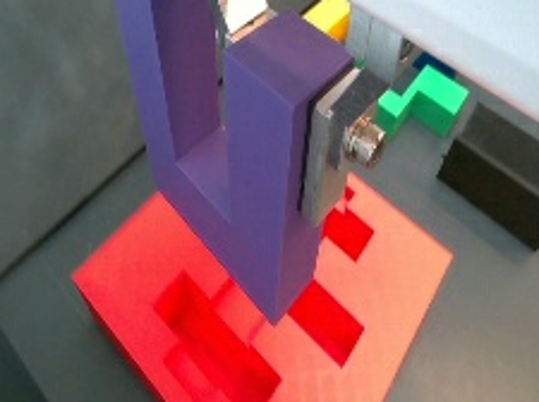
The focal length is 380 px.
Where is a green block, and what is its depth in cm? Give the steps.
Position in the image: (432, 96)
Opposite edges: (399, 94), (452, 127)
Size in the image = √((452 - 399)² + (127 - 94)²) = 62 px
Actual size ≈ 7.3 cm
Depth = focal length × actual size / size in the image = 380 × 7.3 / 62 = 44.7 cm
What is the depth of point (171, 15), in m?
0.157
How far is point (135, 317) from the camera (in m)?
0.288
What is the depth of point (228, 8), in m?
0.132
